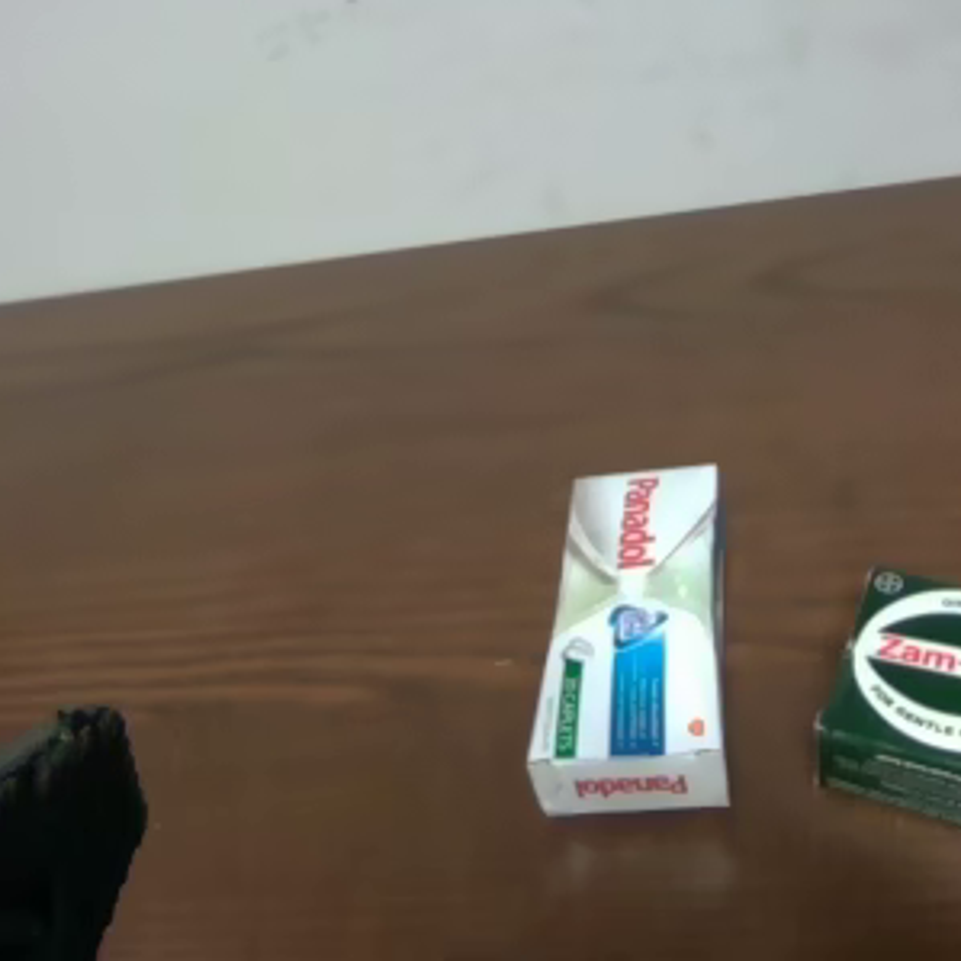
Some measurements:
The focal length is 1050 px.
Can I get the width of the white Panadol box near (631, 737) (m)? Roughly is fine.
0.05
